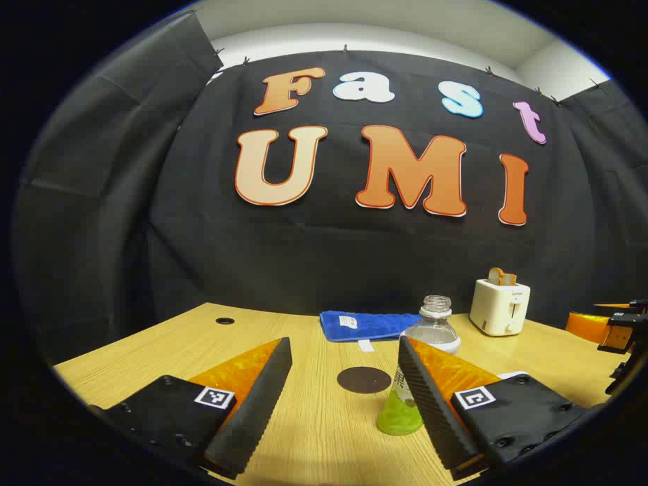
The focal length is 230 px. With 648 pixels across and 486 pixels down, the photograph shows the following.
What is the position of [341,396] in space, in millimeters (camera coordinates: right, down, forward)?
(20, 275, 275)

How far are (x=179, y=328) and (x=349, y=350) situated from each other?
1.397ft

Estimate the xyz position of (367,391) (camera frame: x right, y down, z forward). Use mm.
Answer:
(64, 277, 286)

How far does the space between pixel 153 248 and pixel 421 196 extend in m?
0.994

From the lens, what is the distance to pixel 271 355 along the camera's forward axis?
0.122 m

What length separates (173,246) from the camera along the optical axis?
69.1 cm

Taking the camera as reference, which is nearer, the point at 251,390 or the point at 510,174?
the point at 251,390

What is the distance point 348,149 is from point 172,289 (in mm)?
844

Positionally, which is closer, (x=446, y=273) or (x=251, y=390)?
(x=251, y=390)

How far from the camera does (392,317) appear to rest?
0.626 meters

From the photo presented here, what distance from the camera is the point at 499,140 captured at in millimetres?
609

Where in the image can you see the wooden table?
(331, 435)

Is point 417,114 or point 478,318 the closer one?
point 478,318

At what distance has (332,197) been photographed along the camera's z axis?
664mm

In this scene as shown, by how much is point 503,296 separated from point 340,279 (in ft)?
1.587

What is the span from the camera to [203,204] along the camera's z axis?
0.687m

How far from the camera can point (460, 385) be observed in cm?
6.9

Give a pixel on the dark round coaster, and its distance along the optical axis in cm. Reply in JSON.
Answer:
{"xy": [364, 379], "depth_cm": 32.8}

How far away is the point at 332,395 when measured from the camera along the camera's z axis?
277mm
